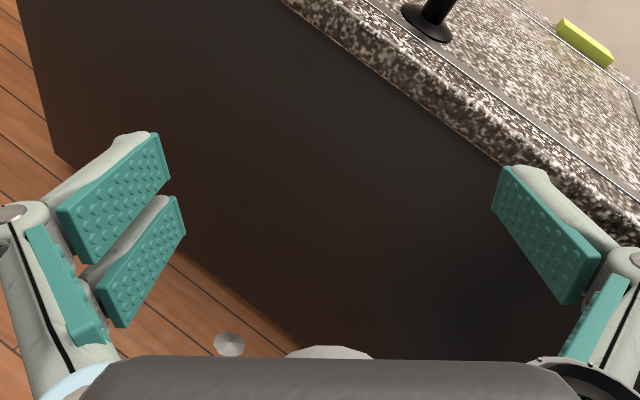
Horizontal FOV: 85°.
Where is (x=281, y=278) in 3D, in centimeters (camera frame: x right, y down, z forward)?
(-9.8, 19.9, 89.6)

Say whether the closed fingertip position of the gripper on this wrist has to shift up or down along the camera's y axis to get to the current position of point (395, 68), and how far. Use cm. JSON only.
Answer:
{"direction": "up", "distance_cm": 15.4}

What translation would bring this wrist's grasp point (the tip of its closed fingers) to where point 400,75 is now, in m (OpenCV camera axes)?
(0.093, -0.147, 0.297)

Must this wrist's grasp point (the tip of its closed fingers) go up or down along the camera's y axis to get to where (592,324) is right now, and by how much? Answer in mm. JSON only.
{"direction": "down", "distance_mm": 29}

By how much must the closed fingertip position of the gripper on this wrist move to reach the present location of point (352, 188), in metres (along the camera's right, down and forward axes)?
(0.051, -0.015, 0.470)

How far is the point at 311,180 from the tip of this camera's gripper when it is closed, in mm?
506

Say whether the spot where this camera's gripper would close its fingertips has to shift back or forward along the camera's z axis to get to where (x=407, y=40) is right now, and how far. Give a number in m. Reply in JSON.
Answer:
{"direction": "forward", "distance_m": 0.301}

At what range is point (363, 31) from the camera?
1.378ft

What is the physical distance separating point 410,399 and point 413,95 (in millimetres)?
454

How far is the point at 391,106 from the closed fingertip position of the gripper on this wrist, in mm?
381

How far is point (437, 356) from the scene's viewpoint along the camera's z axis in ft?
2.554

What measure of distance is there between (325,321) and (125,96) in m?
0.707

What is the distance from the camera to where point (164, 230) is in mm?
127

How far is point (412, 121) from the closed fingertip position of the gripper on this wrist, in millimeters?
381

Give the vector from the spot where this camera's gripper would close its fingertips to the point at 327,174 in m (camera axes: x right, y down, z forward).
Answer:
(0.008, -0.039, 0.478)

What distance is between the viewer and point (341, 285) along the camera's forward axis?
0.789 meters

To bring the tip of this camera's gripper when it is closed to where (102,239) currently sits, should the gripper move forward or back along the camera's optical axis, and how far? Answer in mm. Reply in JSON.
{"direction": "back", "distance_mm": 38}

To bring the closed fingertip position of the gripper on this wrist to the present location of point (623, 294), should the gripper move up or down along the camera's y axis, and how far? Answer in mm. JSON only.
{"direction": "down", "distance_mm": 25}

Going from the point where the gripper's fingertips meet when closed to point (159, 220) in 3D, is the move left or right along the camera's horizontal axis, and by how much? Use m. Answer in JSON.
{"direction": "left", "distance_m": 0.061}

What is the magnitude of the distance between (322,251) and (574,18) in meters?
3.162
